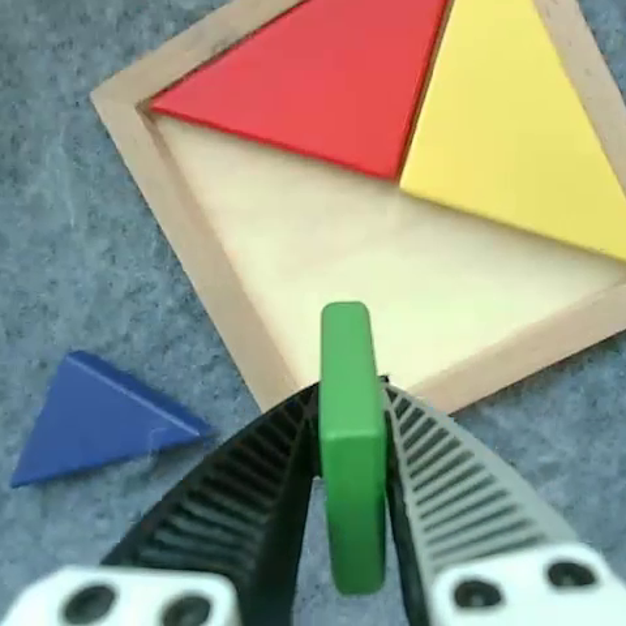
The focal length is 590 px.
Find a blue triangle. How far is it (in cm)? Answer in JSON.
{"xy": [98, 416], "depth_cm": 17.2}
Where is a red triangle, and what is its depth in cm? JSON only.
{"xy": [312, 78], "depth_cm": 15.2}
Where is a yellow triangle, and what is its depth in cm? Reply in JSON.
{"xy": [514, 145], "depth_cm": 14.8}
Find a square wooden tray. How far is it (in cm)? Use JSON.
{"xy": [202, 268], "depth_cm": 16.4}
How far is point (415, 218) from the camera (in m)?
0.162
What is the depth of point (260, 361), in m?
0.165
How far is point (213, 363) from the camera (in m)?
0.176
